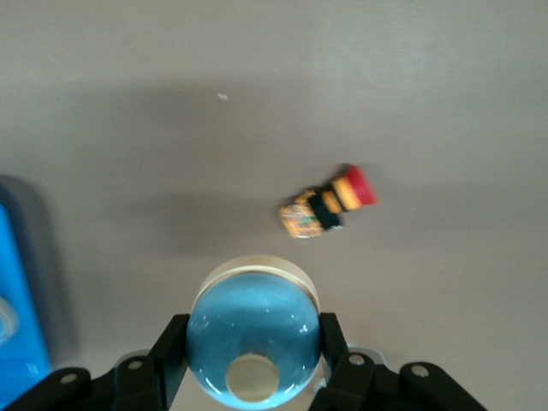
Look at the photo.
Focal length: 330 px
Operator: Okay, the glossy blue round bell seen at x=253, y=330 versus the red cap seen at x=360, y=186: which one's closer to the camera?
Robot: the glossy blue round bell
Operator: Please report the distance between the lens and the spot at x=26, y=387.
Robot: 36.9 centimetres
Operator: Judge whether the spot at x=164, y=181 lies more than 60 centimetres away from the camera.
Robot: no
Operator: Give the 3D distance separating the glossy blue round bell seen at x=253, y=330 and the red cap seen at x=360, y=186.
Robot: 17.7 centimetres
